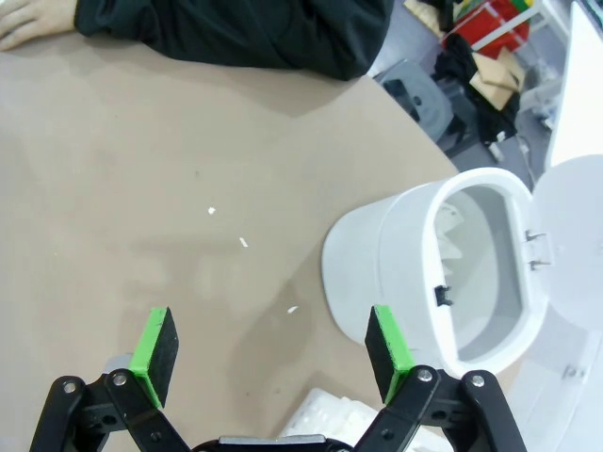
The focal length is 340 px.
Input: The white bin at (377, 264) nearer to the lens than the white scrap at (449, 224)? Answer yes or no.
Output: yes
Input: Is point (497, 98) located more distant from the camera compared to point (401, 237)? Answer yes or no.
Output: yes
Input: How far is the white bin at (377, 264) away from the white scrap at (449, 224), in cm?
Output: Around 10.5 centimeters.
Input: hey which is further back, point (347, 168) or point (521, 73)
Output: Point (521, 73).
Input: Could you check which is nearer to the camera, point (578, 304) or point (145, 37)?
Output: Point (578, 304), it seems.
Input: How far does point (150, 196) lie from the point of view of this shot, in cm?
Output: I'd say 25.1 centimeters.
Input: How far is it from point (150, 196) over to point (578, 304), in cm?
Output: About 32.8 centimeters.
